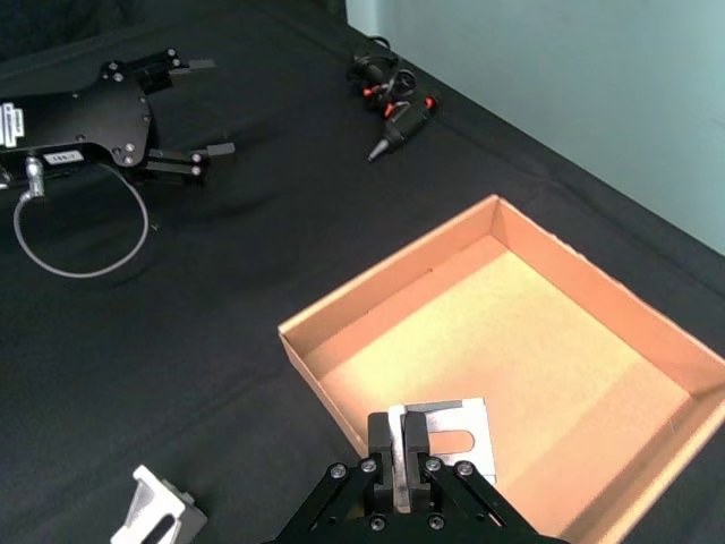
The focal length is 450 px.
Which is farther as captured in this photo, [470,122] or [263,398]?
[470,122]

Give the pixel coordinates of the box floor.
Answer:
(532, 341)

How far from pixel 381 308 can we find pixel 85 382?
21.3 centimetres

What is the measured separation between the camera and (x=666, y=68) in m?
0.570

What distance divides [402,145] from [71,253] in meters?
0.319

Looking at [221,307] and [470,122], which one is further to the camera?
[470,122]

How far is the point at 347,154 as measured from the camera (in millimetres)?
448

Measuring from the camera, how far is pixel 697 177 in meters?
0.606

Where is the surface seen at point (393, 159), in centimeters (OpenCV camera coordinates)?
(3.2, -11.3, 44.2)

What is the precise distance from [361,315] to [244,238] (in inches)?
5.08

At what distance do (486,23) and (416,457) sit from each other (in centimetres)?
82.2

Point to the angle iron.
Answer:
[465, 435]

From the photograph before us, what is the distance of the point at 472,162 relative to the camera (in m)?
0.436

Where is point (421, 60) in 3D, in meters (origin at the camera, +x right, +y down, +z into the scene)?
(0.129, -0.455, 0.951)

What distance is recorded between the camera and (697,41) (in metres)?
0.531

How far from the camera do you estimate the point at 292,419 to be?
286 millimetres

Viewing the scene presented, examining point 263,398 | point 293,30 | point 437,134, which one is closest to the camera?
point 263,398

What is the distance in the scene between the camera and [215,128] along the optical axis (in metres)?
0.478

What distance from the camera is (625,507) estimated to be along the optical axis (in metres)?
0.223
